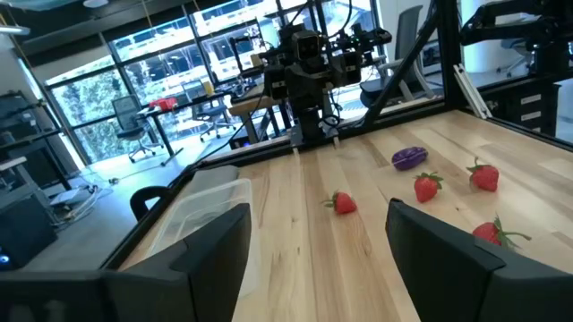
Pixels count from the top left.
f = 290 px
Q: Forward distance along the approach axis, fingertips to the red strawberry @ [341, 201]?
A: 29.5 centimeters
Q: how far is the red strawberry @ [341, 201] off the gripper centerline, left or right?
A: Right by 6.7 centimeters
